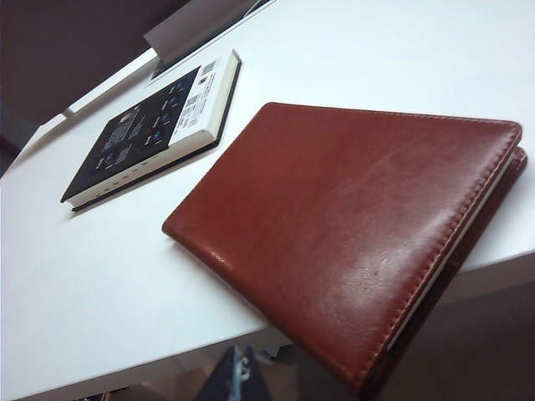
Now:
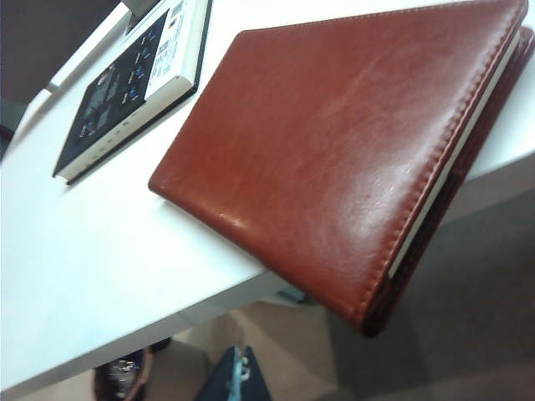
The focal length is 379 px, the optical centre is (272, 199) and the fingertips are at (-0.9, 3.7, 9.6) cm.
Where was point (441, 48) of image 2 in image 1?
[448, 155]
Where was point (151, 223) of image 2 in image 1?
[157, 264]
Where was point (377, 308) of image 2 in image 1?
[373, 377]
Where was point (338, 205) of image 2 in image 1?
[347, 277]
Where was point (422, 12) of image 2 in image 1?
[434, 119]
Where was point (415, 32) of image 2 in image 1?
[427, 136]
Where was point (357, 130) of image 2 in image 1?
[369, 213]
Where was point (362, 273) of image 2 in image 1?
[364, 343]
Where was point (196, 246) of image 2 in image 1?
[201, 293]
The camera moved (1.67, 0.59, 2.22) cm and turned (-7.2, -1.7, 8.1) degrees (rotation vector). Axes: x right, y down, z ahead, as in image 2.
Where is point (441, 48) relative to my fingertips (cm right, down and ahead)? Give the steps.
Match in image 1: (448, 155)
Lens distortion: small
With the camera's turn undone = (448, 155) rotated by (7.2, 1.7, -8.1) degrees = (455, 78)
Shift in y = 78 - 48 = 30 px
Pixels from centre = 78 - 199 = -121 px
Depth = (focal length × move down - pixels from centre × move ahead) / shift = (379 × 0.59 - (-121) × 2.22) / 30 = (223.61 - (-268.62)) / 30 = 492.23 / 30 = 16.4 cm
Right of the camera = (x - centre x) × depth / focal length = (441 - 272) × 16.4 / 379 = 7.3 cm
Down from the camera = (y - centre y) × depth / focal length = (48 - 199) × 16.4 / 379 = -6.5 cm
From the fingertips = (right, down, depth) - fingertips = (7.3, -6.5, 16.4) - (-0.9, 3.7, 9.6) = (8.2, -10.2, 6.8) cm
Between the fingers? no
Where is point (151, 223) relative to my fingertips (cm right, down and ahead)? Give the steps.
Match in image 1: (157, 264)
Lens distortion: small
With the camera's turn undone = (157, 264) rotated by (7.2, 1.7, -8.1) degrees = (178, 230)
Shift in x = 178 - 151 = 27 px
Pixels from centre = 178 - 272 = -94 px
Depth = (focal length × move right - pixels from centre × move ahead) / shift = (379 × 1.67 - (-94) × 2.22) / 27 = (632.93 - (-208.68)) / 27 = 841.61 / 27 = 31.2 cm
Right of the camera = (x - centre x) × depth / focal length = (151 - 272) × 31.2 / 379 = -10.0 cm
Down from the camera = (y - centre y) × depth / focal length = (223 - 199) × 31.2 / 379 = 2.0 cm
From the fingertips = (right, down, depth) - fingertips = (-10.0, 2.0, 31.2) - (-0.9, 3.7, 9.6) = (-9.1, -1.7, 21.6) cm
Between the fingers? no
